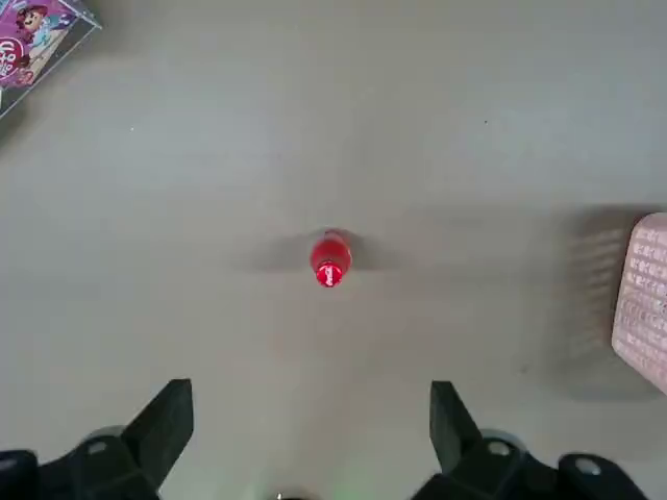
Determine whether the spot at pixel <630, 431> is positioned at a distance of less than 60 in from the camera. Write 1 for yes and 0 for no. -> 1
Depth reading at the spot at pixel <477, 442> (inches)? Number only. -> 4.0
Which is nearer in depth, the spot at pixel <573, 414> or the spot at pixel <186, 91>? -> spot at pixel <186, 91>
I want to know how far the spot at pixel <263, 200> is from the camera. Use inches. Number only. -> 23.7
